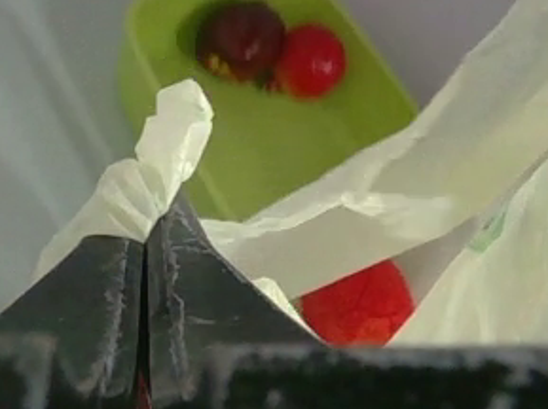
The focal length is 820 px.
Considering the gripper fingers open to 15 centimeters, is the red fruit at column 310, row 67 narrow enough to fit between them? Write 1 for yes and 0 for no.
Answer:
1
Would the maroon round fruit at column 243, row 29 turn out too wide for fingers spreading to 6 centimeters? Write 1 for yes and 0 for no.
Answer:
1
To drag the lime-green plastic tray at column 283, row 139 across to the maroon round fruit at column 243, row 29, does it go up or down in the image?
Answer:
up
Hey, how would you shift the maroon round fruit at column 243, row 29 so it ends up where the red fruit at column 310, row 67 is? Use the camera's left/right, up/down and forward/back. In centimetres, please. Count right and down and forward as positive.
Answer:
+6.6, +3.5, +2.0
